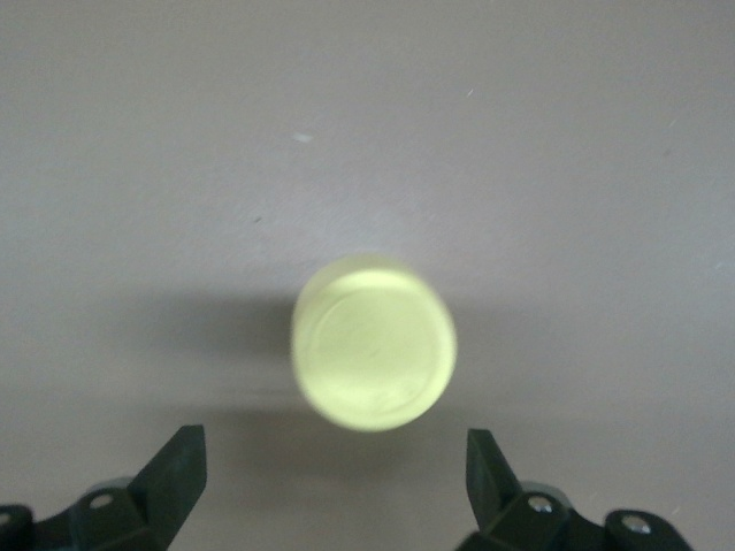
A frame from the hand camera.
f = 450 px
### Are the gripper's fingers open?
Yes, the two fingers are spread apart.

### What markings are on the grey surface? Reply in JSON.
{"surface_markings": "a few small light and dark specks"}

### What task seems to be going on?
The gripper seems to be lining up to grasp a pale yellow-green round object.

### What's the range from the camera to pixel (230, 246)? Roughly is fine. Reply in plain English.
Measured from the camera, pixel (230, 246) is 9 in away.

